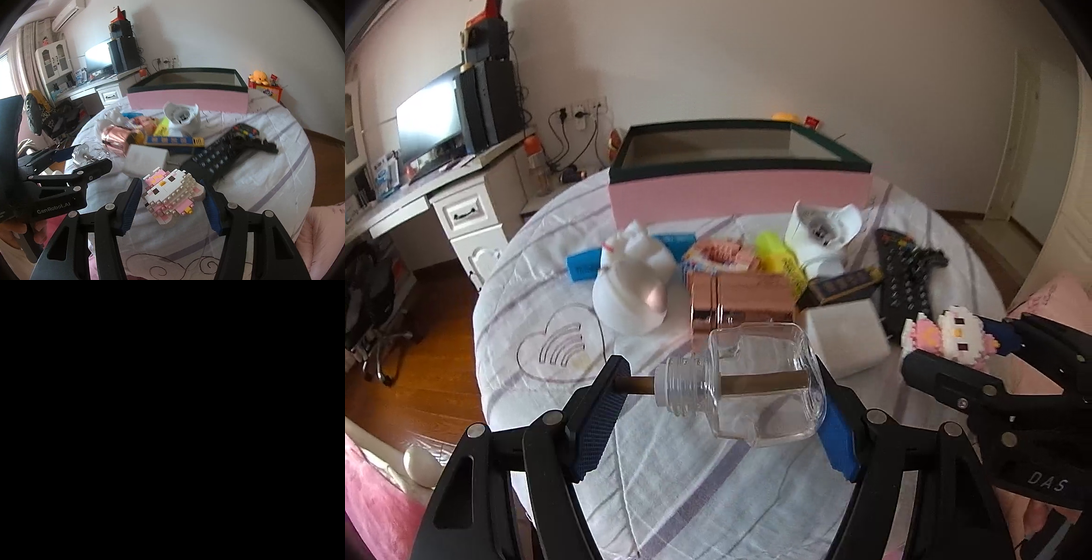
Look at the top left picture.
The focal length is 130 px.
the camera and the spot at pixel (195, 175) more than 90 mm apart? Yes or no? Yes
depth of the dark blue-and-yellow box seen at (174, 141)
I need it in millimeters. Estimated at 171 mm.
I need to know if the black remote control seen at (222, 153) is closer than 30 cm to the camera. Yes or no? Yes
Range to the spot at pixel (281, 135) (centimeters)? The depth is 17.2 cm.
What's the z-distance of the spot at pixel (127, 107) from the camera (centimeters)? 35.0 cm from the camera.
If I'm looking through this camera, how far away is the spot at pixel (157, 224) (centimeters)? Estimated at 11.2 cm.
